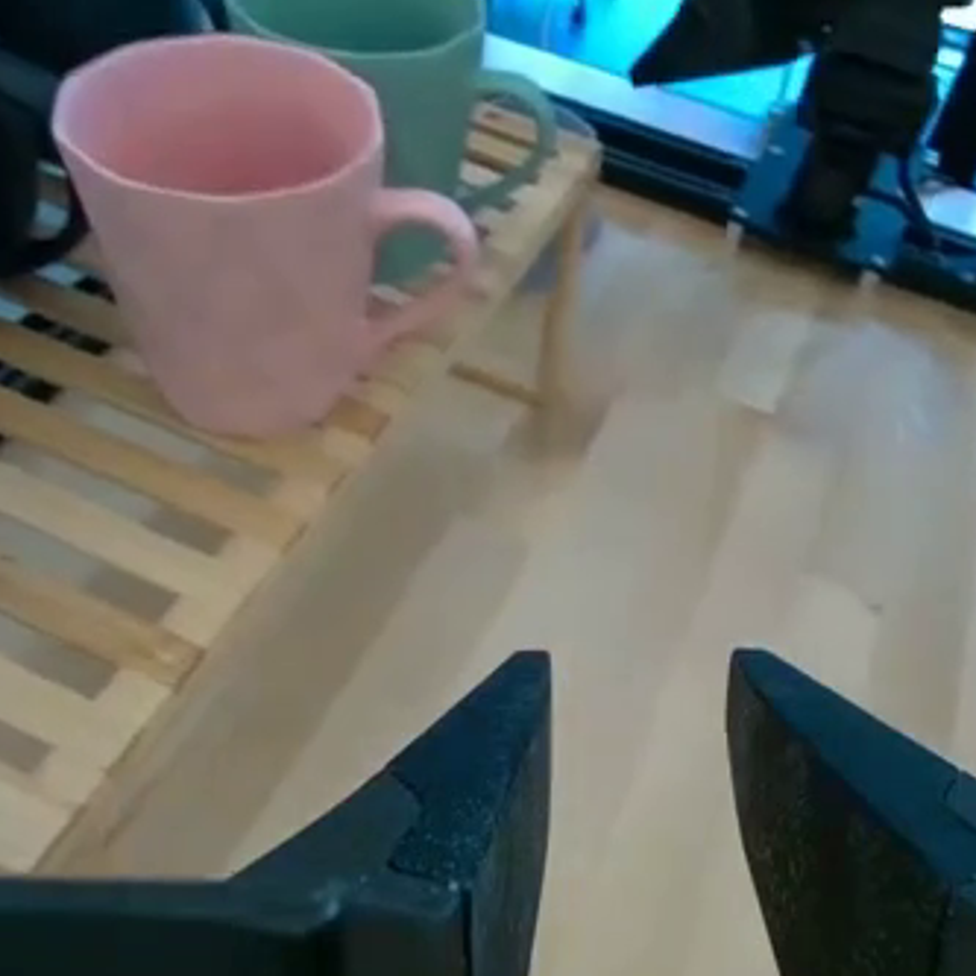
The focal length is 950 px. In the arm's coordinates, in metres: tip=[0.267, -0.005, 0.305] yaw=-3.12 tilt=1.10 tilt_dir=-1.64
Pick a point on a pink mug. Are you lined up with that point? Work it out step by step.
Pink mug: at (235, 233)
Going straight down, the gripper lands: below the image
Error right in the image ≈ -0.084 m
Error up in the image ≈ 0.163 m
Image right, in the arm's axes = (cos(yaw), sin(yaw)) = (cos(-3.12), sin(-3.12)) = (-1.000, -0.022)
Image up, in the arm's axes = (-sin(yaw), cos(yaw)) = (0.022, -1.000)
Move = error right × image right + error up × image up = -0.084 × (-1.000, -0.022) + 0.163 × (0.022, -1.000) = (0.088, -0.161) m
Target = tip + move = (0.267, -0.005) + (0.088, -0.161) = (0.355, -0.166) m
Distance to move = √(0.088² + (-0.161)²) = 0.183 m
Lined up (within 0.02 m)? 0.183 ≥ 0.02, so no
